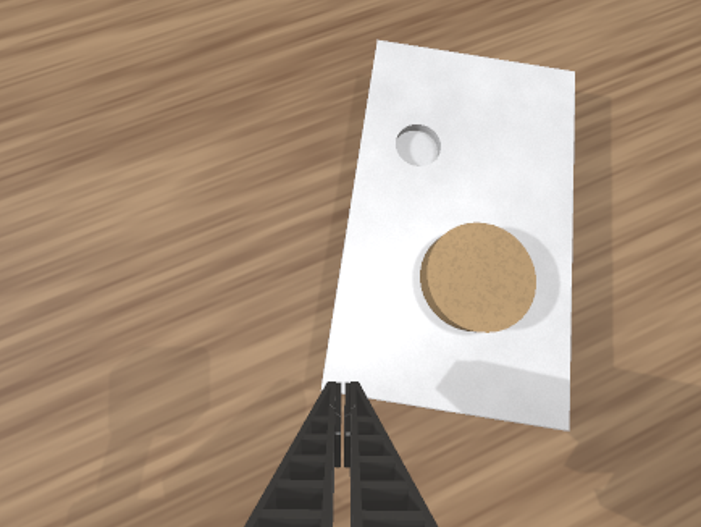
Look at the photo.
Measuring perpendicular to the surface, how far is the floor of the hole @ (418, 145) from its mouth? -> 6 mm
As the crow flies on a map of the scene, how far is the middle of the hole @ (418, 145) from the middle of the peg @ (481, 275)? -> 64 mm
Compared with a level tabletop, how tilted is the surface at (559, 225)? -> 0°
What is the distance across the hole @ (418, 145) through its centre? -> 21 mm
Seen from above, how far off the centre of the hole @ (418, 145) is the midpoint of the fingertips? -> 107 mm
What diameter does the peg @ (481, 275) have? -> 43 mm
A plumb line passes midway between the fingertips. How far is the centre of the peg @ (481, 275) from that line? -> 68 mm
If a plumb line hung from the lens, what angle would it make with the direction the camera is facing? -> 9°
